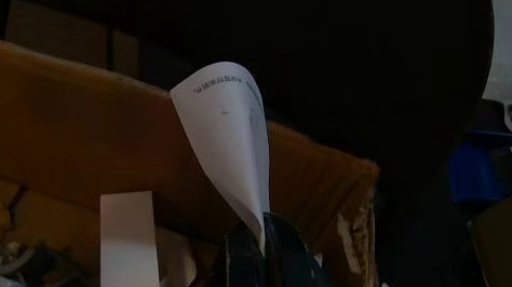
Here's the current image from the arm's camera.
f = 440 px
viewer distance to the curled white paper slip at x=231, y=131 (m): 0.098
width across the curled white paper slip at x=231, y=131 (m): 0.016
